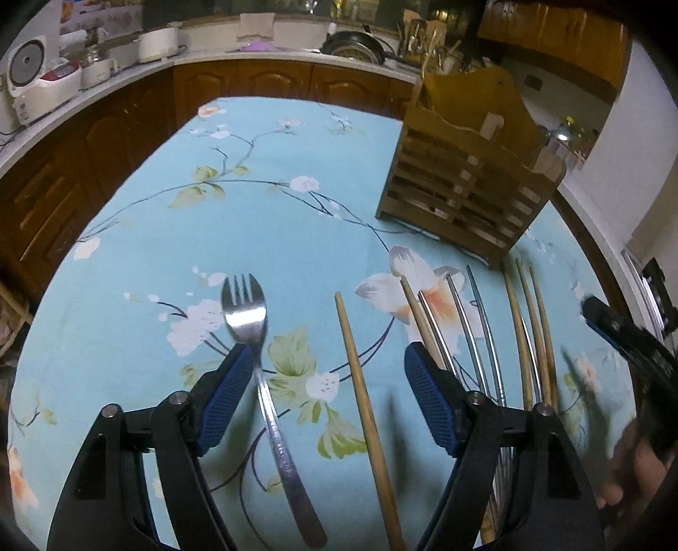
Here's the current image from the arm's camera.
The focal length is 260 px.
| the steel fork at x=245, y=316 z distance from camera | 16.2 cm. |
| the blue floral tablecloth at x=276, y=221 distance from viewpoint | 22.1 cm. |
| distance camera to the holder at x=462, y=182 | 19.0 cm. |
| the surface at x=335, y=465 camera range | 11.8 cm. |
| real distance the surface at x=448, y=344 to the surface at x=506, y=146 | 20.3 cm. |
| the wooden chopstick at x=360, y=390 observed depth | 14.7 cm. |
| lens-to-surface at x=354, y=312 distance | 18.0 cm. |
